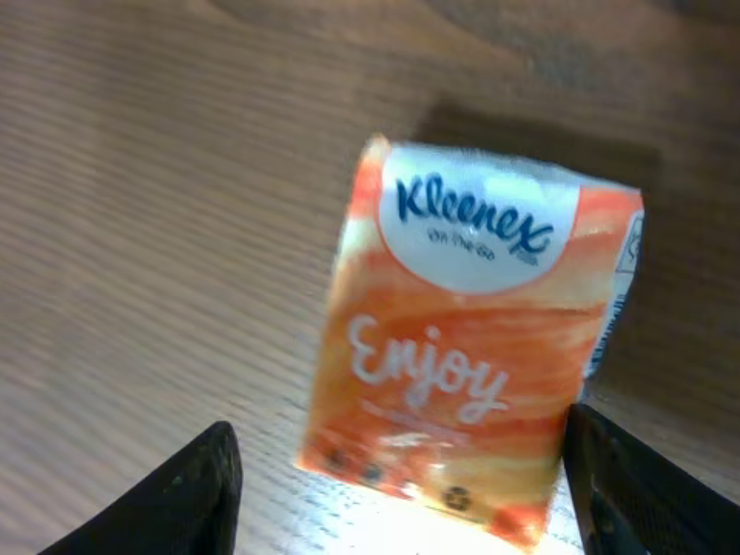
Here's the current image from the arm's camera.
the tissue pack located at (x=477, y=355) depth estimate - 9 cm
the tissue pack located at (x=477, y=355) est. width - 5 cm
